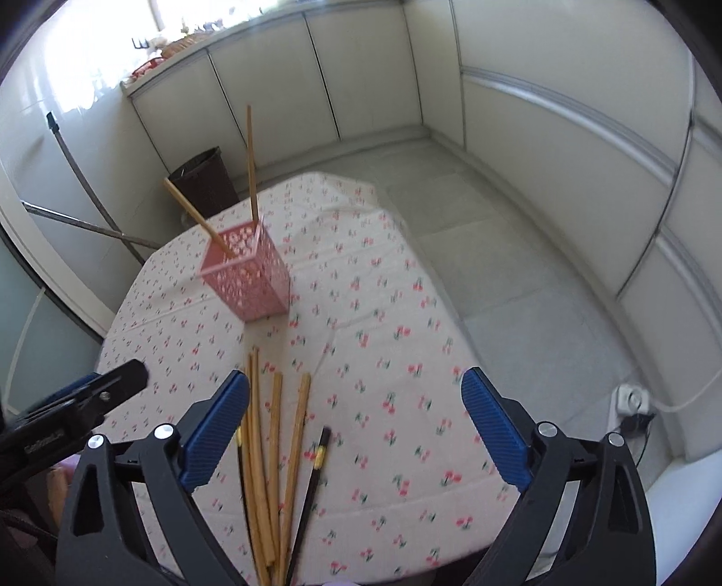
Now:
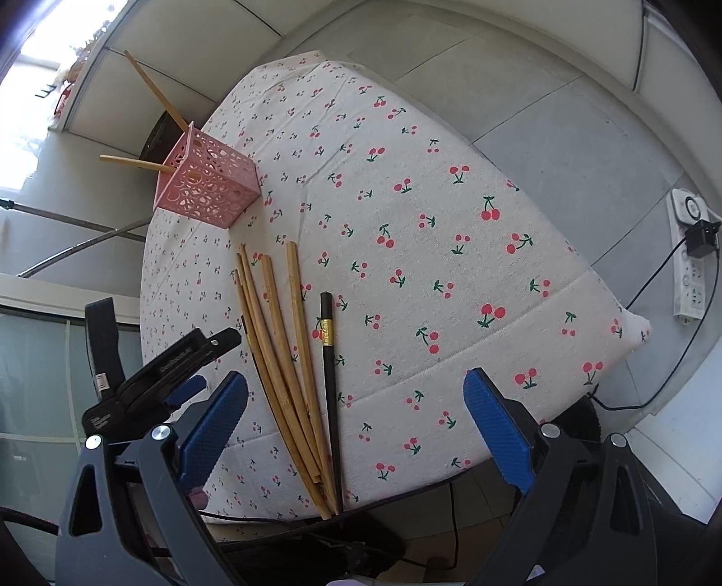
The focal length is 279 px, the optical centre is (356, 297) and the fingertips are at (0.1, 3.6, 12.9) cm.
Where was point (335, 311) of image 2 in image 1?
[331, 444]
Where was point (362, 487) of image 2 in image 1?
[312, 577]
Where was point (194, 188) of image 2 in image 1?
[241, 280]
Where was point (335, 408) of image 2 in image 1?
[307, 514]
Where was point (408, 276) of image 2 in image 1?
[398, 438]
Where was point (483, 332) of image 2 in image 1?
[442, 488]
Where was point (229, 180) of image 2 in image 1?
[271, 289]
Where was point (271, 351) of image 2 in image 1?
[259, 451]
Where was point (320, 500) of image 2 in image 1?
[267, 579]
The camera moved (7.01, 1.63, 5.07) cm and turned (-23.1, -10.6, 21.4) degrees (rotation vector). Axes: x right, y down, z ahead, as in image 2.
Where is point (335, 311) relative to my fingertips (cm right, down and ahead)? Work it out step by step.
Same point in image 1: (331, 444)
Lens distortion: noticeable, but triangulation still works here
Corrected for the turn = (331, 444) rotated by (23.1, 10.6, -21.4) degrees = (412, 313)
Parallax in x = 412 - 335 = 77 px
Pixels from centre = 412 - 356 = 56 px
Depth = (focal length * move right - pixels from centre * move ahead) / parallax = (279 * 7.01 - 56 * 5.07) / 77 = (1955.79 - 283.92) / 77 = 1671.87 / 77 = 21.7 cm
Right of the camera = (x - centre x) * depth / focal length = (335 - 356) * 21.7 / 279 = -1.6 cm
Down from the camera = (y - centre y) * depth / focal length = (311 - 297) * 21.7 / 279 = 1.1 cm
Offset = (right, down, depth) - fingertips = (-1.6, 1.1, 21.7) - (0.1, 3.6, 12.9) = (-1.7, -2.5, 8.8) cm
Is that point where the fingertips would close? no
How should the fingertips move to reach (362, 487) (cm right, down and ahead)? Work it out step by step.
Same point in image 1: (312, 577)
Lens distortion: too large to triangulate
Estimated depth ≈ 17.6 cm
Right of the camera ≈ 0.5 cm
Down from the camera ≈ 14.4 cm
Offset = (right, down, depth) - fingertips = (0.5, 14.4, 17.6) - (0.1, 3.6, 12.9) = (0.4, 10.8, 4.7) cm
Is that point where the fingertips would close? no
